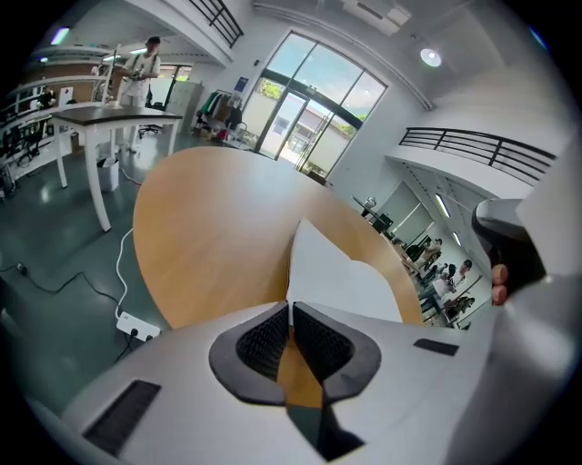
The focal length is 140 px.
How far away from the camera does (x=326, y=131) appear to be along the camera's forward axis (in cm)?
344.9

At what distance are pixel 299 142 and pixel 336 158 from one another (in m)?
1.275

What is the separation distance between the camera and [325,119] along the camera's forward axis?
3.254 meters

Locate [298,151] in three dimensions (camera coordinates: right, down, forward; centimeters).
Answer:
(28.3, -268.5, 392.8)

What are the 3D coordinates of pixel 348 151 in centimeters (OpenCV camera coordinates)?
(176.5, -254.8, 354.9)

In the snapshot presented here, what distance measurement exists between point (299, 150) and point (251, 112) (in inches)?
75.11

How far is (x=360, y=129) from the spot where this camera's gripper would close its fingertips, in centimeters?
481.4

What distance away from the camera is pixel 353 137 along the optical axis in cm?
336.1

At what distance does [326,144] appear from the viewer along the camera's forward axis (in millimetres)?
3691

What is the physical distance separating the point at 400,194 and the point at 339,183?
2.373m

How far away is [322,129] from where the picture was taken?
3431 millimetres

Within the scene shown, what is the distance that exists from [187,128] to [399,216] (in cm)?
735.5

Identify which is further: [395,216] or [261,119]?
[395,216]

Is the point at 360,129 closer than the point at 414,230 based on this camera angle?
Yes

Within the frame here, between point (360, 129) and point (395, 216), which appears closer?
point (360, 129)

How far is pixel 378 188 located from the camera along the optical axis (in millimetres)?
4077

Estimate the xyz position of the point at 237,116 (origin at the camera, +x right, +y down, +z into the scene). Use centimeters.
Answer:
(-142.4, -328.8, 293.7)

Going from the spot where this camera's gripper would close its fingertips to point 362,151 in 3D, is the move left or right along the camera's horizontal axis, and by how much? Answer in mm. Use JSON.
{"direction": "right", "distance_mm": 2178}

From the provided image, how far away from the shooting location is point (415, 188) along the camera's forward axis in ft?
12.506

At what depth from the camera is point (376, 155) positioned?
3.466m

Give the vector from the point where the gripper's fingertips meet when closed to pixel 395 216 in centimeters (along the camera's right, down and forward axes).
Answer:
(411.4, -81.7, 448.0)

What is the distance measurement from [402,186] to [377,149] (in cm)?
164.8

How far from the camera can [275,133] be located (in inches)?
142.67

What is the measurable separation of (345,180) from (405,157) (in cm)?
188.8
